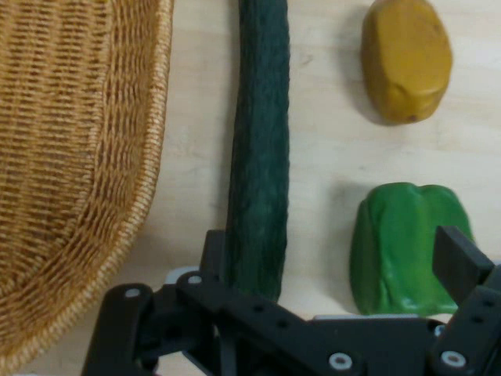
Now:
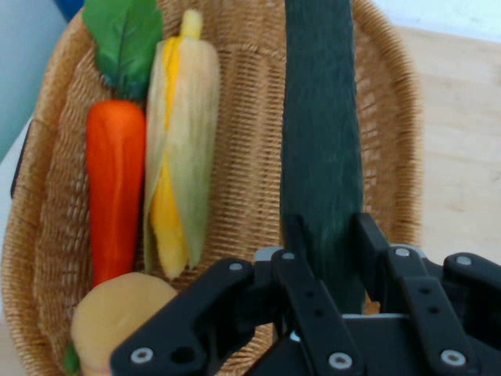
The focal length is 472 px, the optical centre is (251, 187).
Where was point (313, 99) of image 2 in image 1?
out of view
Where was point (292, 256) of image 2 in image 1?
on the gripper
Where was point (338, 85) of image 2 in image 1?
out of view
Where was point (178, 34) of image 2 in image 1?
out of view
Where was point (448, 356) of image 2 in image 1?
on the gripper
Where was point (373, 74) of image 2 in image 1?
out of view
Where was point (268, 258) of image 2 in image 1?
on the gripper
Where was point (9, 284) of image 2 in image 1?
out of view
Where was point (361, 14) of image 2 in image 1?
out of view
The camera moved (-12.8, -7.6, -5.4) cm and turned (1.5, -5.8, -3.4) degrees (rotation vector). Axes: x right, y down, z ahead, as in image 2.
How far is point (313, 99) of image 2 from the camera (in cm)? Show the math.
Same point in image 1: out of view, so can't triangulate
Depth by eye ≈ 19.8 cm
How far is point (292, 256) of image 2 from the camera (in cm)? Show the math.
Same point in image 1: it moves with the camera, so can't triangulate
Depth by eye ≈ 14.4 cm
